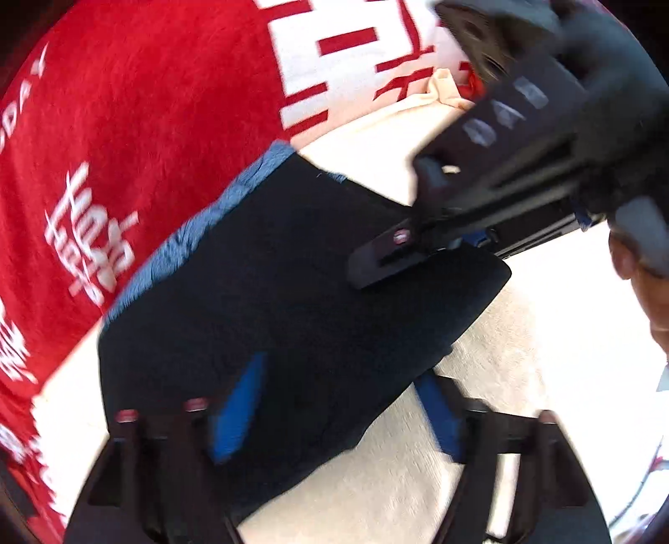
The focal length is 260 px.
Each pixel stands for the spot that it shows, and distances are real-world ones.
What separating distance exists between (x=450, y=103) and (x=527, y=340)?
353 millimetres

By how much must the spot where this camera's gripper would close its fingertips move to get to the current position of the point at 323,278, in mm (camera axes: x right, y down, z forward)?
(-6, -39, 7)

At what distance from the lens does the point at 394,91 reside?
0.273 m

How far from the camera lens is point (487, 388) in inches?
5.93

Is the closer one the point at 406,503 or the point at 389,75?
the point at 406,503

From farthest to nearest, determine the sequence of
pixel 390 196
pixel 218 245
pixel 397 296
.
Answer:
pixel 390 196
pixel 218 245
pixel 397 296

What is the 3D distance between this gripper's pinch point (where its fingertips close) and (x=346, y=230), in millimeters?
68

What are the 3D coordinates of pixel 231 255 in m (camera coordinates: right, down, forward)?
(-0.069, -0.021, 0.162)

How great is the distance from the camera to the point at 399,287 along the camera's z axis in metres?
0.114

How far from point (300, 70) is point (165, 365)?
0.291 metres

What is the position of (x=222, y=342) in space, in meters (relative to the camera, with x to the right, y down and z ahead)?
(-0.068, 0.033, 0.142)

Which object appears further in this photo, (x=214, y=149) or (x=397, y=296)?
(x=214, y=149)

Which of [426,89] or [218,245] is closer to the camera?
[218,245]

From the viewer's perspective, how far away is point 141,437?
0.056 meters

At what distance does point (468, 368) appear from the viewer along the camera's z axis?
15.9 cm

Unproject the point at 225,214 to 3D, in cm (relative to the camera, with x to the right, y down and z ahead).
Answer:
(-8.2, -5.4, 17.6)

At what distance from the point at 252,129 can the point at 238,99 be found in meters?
0.040

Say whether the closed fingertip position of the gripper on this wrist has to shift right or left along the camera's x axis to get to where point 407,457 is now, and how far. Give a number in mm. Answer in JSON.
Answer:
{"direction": "right", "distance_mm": 49}

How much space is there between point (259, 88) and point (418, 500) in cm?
37.4

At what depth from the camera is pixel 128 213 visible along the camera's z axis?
201mm

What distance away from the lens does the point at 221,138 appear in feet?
0.698

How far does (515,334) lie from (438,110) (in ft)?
1.047

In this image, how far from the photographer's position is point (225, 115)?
196 millimetres

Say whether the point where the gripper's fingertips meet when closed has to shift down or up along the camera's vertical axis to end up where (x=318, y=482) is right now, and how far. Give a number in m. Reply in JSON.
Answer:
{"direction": "down", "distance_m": 0.101}

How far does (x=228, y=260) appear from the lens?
0.527 ft

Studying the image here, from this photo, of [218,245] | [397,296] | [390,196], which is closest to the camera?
[397,296]

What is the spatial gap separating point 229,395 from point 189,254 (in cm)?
13.1
